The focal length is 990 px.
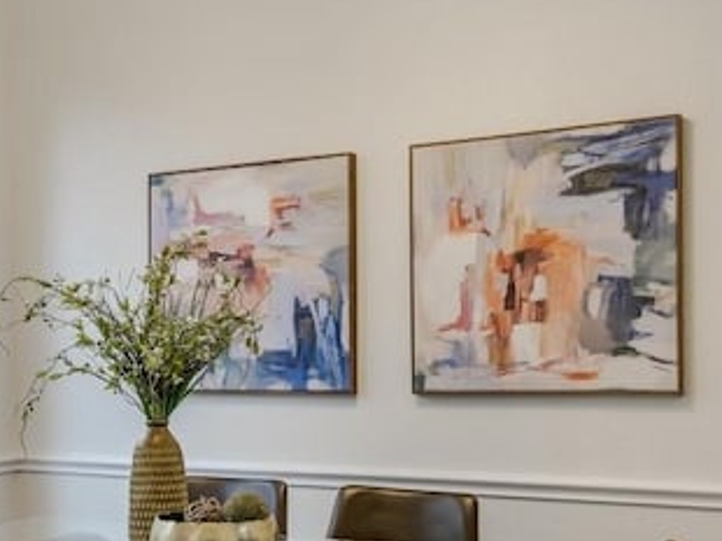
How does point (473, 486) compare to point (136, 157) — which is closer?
point (473, 486)

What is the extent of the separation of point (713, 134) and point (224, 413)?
1.90 metres

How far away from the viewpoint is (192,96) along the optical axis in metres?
3.83

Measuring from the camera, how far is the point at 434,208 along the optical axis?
3389 mm

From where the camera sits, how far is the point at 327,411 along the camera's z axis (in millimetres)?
3526

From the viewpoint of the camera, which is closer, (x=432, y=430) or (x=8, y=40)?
(x=432, y=430)

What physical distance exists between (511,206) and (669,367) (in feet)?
2.30

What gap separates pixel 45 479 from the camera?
3938mm

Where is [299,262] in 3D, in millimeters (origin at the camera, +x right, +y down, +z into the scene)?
(-225, -26, 3577)

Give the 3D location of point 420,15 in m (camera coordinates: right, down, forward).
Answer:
(0.19, -0.85, 3.50)

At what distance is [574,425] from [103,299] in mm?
1845

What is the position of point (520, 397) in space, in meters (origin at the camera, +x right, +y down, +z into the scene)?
(0.52, 0.42, 3.26)

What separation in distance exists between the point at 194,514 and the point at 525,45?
194cm

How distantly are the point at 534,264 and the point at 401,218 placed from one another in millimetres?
495

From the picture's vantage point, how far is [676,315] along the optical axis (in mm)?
3081

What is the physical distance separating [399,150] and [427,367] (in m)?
0.75

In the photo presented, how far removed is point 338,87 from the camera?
360 centimetres

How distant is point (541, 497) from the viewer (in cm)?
322

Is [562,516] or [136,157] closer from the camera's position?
[562,516]

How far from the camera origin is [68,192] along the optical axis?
4.01 meters

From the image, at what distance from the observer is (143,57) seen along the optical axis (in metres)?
3.93
